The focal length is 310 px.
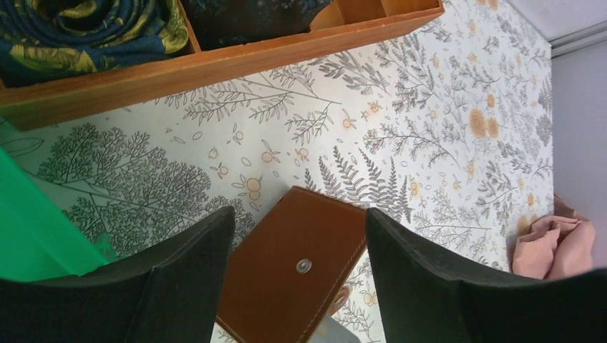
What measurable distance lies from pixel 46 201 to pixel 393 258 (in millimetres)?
119

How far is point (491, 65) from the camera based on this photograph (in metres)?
0.445

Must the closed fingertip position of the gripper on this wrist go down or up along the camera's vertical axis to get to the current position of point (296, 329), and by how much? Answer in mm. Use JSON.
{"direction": "down", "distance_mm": 56}

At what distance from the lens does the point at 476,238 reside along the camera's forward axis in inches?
15.05

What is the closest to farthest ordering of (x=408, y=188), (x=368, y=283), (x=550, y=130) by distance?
(x=368, y=283), (x=408, y=188), (x=550, y=130)

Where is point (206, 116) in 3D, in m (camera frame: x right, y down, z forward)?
(-0.068, -0.040, 0.213)

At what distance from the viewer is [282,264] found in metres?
0.179

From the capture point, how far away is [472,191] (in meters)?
0.387

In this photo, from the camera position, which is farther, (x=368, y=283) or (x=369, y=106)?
(x=369, y=106)

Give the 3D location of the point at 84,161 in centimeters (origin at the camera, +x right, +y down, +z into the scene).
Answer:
(-12.5, -0.7, 17.3)

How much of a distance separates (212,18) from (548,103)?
627 millimetres

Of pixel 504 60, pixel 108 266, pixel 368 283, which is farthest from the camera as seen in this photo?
pixel 504 60

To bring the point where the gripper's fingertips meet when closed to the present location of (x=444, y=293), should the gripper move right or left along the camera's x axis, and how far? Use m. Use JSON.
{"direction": "right", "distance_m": 0.033}

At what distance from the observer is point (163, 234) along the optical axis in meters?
0.192

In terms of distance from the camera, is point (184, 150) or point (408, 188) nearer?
point (184, 150)

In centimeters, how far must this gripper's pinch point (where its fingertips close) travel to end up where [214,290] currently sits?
5.2

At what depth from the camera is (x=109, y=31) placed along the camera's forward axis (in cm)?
14.5

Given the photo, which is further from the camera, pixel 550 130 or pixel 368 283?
pixel 550 130

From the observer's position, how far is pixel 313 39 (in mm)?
210

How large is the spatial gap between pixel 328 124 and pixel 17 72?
0.201 metres

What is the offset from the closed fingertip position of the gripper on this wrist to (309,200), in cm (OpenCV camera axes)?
(0.5, -0.1, 6.0)

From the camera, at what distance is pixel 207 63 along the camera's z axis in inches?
6.56

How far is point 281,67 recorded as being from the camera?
0.819ft

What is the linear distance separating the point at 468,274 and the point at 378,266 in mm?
58

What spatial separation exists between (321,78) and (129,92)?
0.519 feet

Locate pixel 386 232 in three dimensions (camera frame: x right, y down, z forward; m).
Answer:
(0.030, 0.021, 0.114)

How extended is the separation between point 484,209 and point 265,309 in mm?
350
